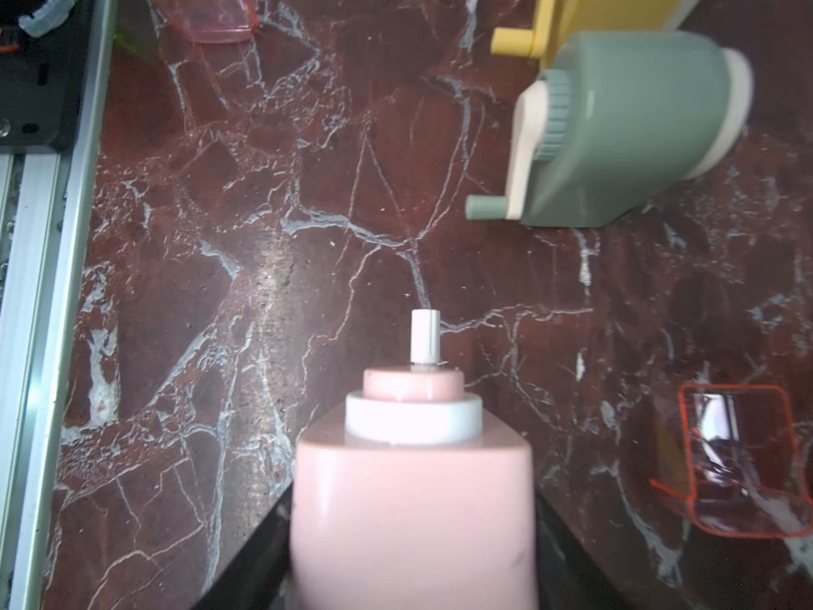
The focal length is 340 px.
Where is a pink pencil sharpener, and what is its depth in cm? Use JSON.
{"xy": [411, 502], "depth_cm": 6.6}
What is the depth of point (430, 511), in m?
0.066
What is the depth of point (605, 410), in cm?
19.1
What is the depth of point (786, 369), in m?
0.192
